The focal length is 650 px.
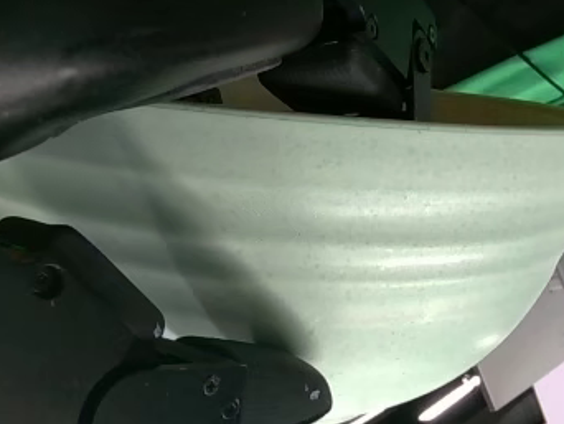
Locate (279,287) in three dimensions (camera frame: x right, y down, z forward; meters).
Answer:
(0.000, 0.013, 0.113)

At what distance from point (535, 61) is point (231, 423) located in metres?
0.762

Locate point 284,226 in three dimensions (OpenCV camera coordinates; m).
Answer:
(0.001, 0.002, 0.106)

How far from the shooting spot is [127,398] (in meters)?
0.086

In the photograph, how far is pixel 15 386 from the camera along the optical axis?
8.0 centimetres

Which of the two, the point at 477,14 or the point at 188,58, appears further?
the point at 477,14

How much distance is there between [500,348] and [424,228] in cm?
131.5

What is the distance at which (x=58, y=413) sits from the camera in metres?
0.083

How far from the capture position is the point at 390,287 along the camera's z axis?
0.377 feet

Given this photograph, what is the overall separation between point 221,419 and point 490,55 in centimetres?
79.3

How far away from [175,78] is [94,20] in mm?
11

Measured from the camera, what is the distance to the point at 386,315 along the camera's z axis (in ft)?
0.392

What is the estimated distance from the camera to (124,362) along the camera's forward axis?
8.9cm

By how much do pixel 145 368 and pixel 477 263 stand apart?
6.2 cm

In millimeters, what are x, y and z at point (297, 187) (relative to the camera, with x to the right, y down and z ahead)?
(3, -4, 100)

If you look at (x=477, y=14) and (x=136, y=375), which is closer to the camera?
(x=136, y=375)

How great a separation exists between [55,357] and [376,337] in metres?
0.061

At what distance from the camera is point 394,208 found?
104 millimetres

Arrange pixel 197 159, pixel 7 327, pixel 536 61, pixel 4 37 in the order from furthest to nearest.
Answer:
pixel 536 61 > pixel 197 159 > pixel 7 327 > pixel 4 37

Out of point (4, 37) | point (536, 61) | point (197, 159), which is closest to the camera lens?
point (4, 37)

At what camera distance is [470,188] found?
105 mm

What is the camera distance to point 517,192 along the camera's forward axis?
0.355 feet
